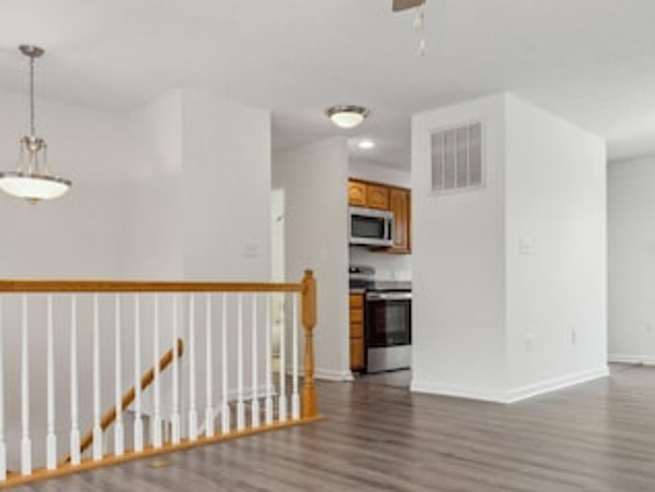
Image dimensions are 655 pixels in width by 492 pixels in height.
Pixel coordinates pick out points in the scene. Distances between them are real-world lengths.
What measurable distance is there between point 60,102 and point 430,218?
10.5ft

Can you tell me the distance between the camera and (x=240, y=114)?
5.21 meters

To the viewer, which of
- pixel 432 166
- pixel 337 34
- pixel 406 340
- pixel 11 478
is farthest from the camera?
pixel 406 340

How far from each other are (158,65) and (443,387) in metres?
3.33

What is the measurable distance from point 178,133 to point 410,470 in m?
3.13

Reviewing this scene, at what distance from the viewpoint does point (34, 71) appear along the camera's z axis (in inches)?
177

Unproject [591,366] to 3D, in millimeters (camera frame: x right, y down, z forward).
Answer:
(2663, 1215, 5949)

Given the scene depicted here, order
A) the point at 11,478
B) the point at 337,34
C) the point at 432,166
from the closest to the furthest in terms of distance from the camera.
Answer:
1. the point at 11,478
2. the point at 337,34
3. the point at 432,166

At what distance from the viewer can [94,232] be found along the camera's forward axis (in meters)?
5.34

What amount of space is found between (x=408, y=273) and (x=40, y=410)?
467 centimetres

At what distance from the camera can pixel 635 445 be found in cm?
340

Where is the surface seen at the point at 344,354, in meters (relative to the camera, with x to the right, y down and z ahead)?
(0.18, 1.12, 6.23)

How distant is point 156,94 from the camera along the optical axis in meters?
5.02

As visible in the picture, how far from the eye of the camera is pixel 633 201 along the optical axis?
7.22 m

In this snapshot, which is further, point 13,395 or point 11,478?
point 13,395

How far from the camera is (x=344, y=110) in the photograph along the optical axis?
513 centimetres

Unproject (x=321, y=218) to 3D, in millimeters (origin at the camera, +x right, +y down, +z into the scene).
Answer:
(-47, -282, 6456)

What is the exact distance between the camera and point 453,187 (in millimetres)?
5134

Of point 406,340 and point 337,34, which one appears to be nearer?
point 337,34

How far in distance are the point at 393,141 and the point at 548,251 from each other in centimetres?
201

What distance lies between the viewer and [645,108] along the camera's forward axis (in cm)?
519

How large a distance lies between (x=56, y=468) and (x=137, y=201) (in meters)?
2.69

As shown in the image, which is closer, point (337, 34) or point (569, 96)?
point (337, 34)
